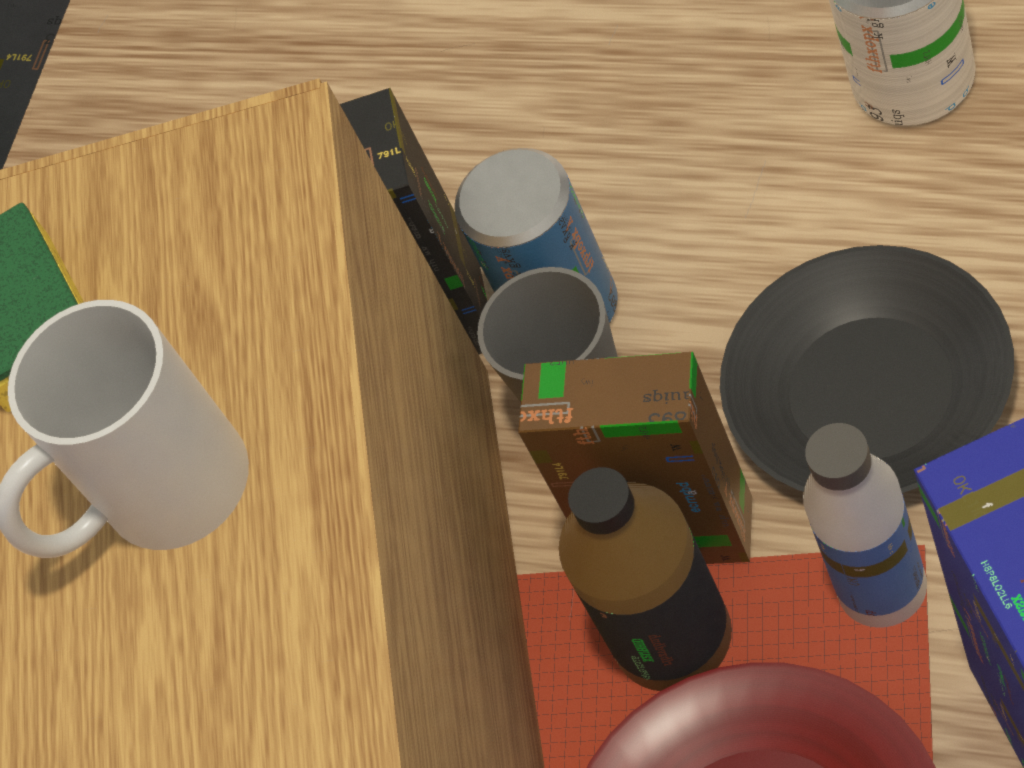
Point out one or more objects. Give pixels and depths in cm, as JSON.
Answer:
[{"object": "box", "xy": [640, 439], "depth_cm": 118.1}, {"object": "plate", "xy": [867, 361], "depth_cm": 133.3}]

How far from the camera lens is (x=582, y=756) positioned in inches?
49.65

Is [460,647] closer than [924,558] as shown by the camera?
Yes

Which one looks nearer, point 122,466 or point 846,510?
point 122,466

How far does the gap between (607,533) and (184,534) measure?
21.7cm

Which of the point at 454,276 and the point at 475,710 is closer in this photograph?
the point at 475,710

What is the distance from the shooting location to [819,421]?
4.337ft

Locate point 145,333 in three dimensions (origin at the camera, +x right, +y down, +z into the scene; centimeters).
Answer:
(-15.7, -2.2, 101.8)

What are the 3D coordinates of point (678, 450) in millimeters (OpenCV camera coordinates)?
(83, 33, 1188)

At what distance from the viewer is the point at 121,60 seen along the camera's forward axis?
1.616 m

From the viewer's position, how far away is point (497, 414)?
1388 millimetres

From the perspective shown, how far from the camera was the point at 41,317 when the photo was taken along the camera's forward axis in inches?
43.48

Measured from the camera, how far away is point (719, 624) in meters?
1.247

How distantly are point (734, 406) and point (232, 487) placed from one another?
36.8 cm

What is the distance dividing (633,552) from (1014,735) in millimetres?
206

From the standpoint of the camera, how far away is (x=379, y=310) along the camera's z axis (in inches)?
45.39

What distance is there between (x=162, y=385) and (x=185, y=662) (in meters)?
0.126

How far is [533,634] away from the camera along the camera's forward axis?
1306 millimetres
